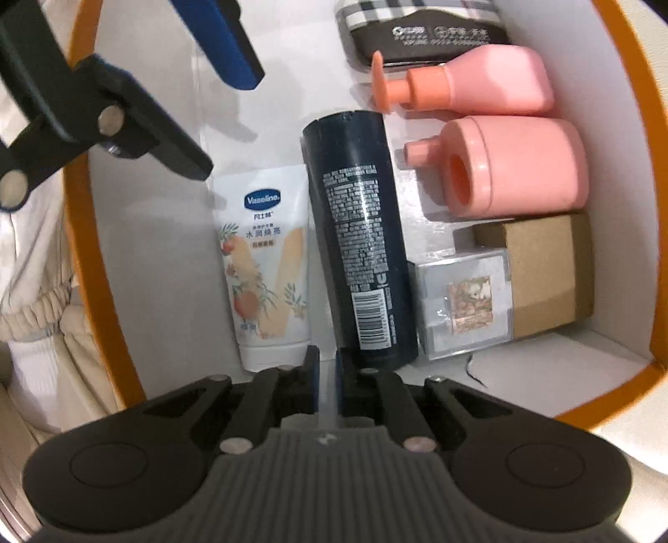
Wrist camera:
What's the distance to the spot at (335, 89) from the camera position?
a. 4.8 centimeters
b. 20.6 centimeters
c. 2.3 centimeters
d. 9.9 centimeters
b. 20.6 centimeters
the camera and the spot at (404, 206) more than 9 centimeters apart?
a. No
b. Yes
b. Yes
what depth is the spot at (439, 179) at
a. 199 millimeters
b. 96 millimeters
a. 199 millimeters
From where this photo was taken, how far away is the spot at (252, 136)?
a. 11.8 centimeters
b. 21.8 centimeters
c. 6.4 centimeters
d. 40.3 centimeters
b. 21.8 centimeters
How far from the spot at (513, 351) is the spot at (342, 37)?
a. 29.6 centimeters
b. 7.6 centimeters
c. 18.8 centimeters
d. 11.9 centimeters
a. 29.6 centimeters
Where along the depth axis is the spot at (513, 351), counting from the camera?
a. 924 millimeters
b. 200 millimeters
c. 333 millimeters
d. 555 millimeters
b. 200 millimeters
